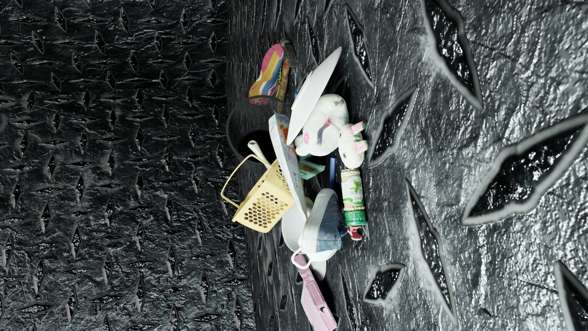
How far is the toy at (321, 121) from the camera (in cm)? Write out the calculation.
Endpoints: (338, 95), (302, 156)
Actual size ≈ 15.2 cm
Size in the image = √((338 − 302)² + (156 − 95)²) = 71 px
Focal length ≈ 420 px
Distance from the camera = focal length × actual size ÷ size in the image = 420 × 15.2 ÷ 71 = 89.9 cm
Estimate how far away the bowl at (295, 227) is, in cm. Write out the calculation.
Endpoints: (306, 197), (289, 248)
Actual size ≈ 14.2 cm
Size in the image = √((306 − 289)² + (248 − 197)²) = 54 px
Distance from the camera = focal length × actual size ÷ size in the image = 420 × 14.2 ÷ 54 = 110.4 cm
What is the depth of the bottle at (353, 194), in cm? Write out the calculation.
Endpoints: (349, 169), (356, 226)
Actual size ≈ 11.1 cm
Size in the image = √((356 − 349)² + (226 − 169)²) = 57 px
Distance from the camera = focal length × actual size ÷ size in the image = 420 × 11.1 ÷ 57 = 81.8 cm
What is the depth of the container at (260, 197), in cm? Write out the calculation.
Endpoints: (280, 169), (232, 220)
Actual size ≈ 18.4 cm
Size in the image = √((280 − 232)² + (220 − 169)²) = 70 px
Distance from the camera = focal length × actual size ÷ size in the image = 420 × 18.4 ÷ 70 = 110.4 cm
